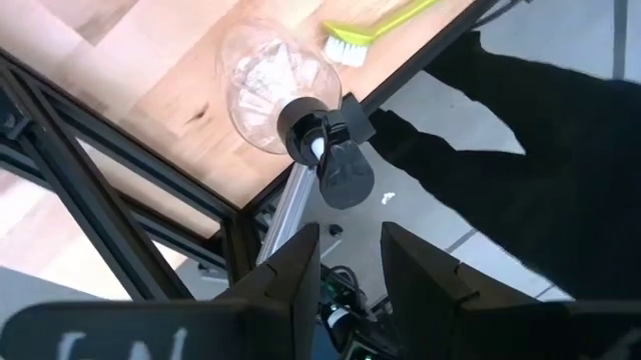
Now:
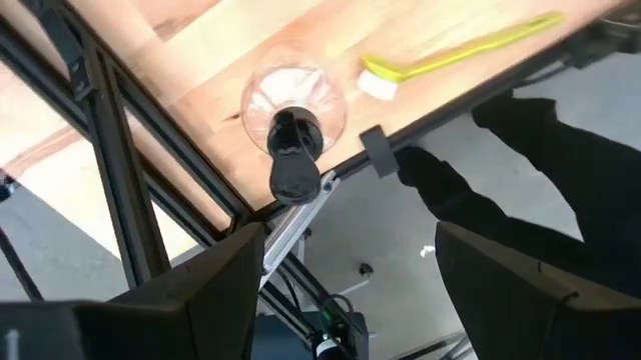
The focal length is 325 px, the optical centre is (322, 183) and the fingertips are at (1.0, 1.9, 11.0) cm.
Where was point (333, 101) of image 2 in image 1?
[329, 81]
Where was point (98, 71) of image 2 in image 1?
[26, 97]
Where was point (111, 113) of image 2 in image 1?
[65, 148]
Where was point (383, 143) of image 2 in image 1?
[357, 109]
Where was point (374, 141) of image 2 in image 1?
[348, 109]
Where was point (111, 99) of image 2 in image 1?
[56, 130]
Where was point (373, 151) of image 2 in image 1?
[349, 119]
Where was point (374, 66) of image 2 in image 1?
[342, 32]
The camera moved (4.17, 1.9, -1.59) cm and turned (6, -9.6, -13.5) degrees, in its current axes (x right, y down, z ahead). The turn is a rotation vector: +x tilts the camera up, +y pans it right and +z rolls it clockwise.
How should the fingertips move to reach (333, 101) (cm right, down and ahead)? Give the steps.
Same point in image 1: (329, 81)
Lens distortion: small
Corrected for the turn = (329, 81) rotated by (-6, 9.6, 13.5) degrees = (403, 126)
Shift in x = 403 - 333 = 70 px
Pixels from centre = 403 - 322 = 81 px
Depth = (focal length · move right - pixels from centre · move ahead) / shift = (325 · 4.17 - 81 · (-1.59)) / 70 = (1355.25 - (-128.79)) / 70 = 1484.04 / 70 = 21.2 cm
Right of the camera = (x - centre x) · depth / focal length = (333 - 322) · 21.2 / 325 = 0.7 cm
Down from the camera = (y - centre y) · depth / focal length = (101 - 183) · 21.2 / 325 = -5.3 cm
From the fingertips = (right, down, depth) - fingertips = (0.7, -5.3, 21.2) - (1.0, 1.9, 11.0) = (-0.3, -7.2, 10.2) cm
Would the fingertips close on that exact spot? no
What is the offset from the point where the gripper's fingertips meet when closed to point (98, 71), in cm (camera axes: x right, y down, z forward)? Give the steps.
Same point in image 1: (26, 97)
Lens distortion: small
Corrected for the turn = (26, 97) rotated by (-6, 9.6, 13.5) degrees = (139, 89)
Shift in x = 139 - 98 = 41 px
Pixels from centre = 139 - 322 = -183 px
Depth = (focal length · move right - pixels from centre · move ahead) / shift = (325 · 4.17 - (-183) · (-1.59)) / 41 = (1355.25 - 290.97) / 41 = 1064.28 / 41 = 26.0 cm
Right of the camera ≈ -18.1 cm
Down from the camera ≈ -9.1 cm
From the fingertips = (right, down, depth) - fingertips = (-18.1, -9.1, 26.0) - (1.0, 1.9, 11.0) = (-19.1, -11.0, 15.0) cm
Would the fingertips close on that exact spot? no
